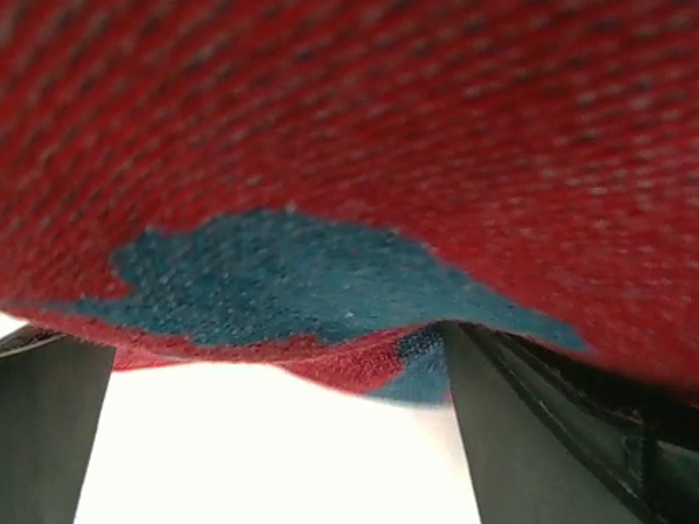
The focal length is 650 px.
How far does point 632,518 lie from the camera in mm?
75

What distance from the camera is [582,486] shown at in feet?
0.287

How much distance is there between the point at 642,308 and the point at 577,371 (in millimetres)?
24

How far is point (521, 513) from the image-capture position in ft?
0.359

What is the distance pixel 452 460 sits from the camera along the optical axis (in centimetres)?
29.5

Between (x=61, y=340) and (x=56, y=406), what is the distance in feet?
0.039

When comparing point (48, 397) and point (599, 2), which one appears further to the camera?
point (48, 397)

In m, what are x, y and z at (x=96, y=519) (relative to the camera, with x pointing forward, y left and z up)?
(0.298, 0.121, -0.123)

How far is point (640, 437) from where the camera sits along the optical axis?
7.6 cm

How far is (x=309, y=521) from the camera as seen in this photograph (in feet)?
0.964

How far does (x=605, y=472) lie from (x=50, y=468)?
0.288 feet

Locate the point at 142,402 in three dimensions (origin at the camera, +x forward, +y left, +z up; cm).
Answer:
(30.5, 10.1, -6.8)

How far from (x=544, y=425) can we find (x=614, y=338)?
0.073 ft

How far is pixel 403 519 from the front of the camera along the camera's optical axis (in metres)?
0.291

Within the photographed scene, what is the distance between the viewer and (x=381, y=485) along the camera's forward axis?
0.294 meters

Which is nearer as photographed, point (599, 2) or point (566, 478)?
point (599, 2)

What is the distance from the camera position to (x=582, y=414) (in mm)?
87

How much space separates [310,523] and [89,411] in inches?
7.43

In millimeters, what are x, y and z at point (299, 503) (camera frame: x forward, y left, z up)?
(297, 24, -110)

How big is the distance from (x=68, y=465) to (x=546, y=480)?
8.4cm
